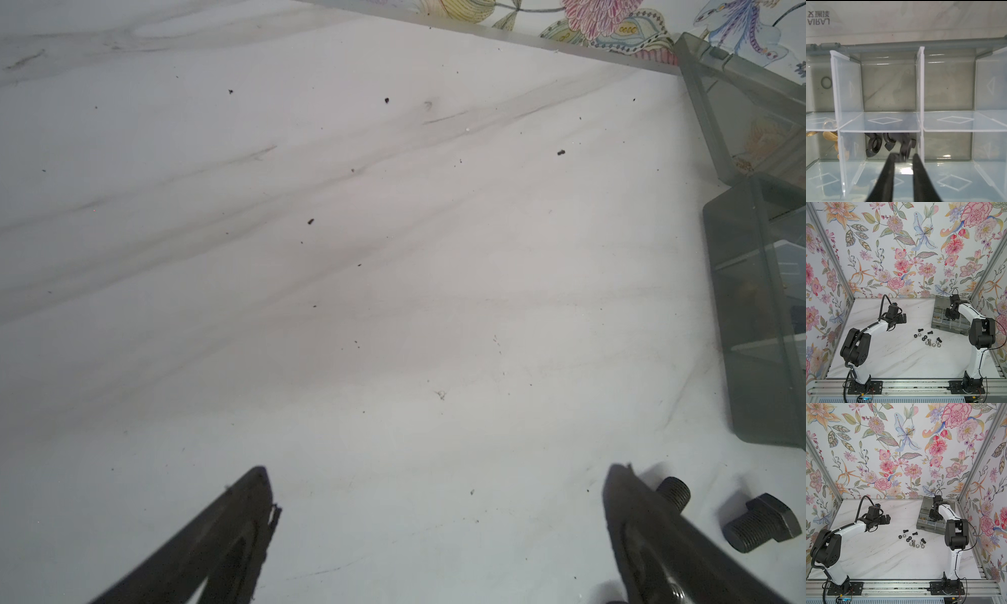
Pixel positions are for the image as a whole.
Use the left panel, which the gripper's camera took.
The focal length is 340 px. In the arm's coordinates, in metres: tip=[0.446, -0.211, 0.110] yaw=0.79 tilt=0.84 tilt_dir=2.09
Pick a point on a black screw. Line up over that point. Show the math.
Black screw: at (761, 523)
Where the gripper would land: (389, 455)
Offset right in the picture ~ 0.237 m
Offset up in the picture ~ -0.043 m
Picture right, in the arm's axes = (cos(yaw), sin(yaw)) = (cos(0.79), sin(0.79)) = (0.704, 0.710)
Picture up, in the arm's axes = (-sin(yaw), cos(yaw)) = (-0.710, 0.704)
Move = offset right * picture right + offset up * picture up = 0.237 * (0.704, 0.710) + (-0.043) * (-0.710, 0.704) = (0.197, 0.138) m
Goal = tip + move = (0.446, -0.211) + (0.197, 0.138) = (0.643, -0.073) m
Distance to move = sqrt(0.197**2 + 0.138**2) = 0.241 m
Lined up already (within 0.02 m)? 0.241 >= 0.02, so no
